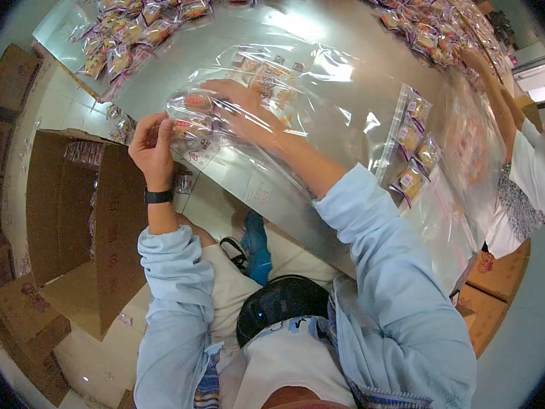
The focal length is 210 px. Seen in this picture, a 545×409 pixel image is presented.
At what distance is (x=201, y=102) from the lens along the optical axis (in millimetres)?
286

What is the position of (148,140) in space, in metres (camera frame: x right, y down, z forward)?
(-0.190, -0.097, 0.270)

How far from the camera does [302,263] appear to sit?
0.442 metres

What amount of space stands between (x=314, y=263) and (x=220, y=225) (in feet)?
2.167

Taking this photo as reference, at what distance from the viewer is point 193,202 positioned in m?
0.960

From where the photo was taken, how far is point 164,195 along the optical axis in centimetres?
32.1

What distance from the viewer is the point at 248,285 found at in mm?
460

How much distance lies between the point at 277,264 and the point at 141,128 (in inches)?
15.44

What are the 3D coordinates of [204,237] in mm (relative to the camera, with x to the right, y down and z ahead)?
(-157, 75, 461)

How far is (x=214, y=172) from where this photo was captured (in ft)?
1.177

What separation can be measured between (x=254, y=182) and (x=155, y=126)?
0.194m

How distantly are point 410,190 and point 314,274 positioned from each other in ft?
0.930

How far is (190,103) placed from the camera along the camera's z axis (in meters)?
0.283

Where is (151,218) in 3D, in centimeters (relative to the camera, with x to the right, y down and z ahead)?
(-21.2, 2.5, 32.3)

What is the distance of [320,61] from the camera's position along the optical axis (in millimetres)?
359

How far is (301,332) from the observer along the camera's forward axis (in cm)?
28.0

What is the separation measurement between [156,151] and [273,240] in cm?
30.7

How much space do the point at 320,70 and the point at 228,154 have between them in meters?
0.255
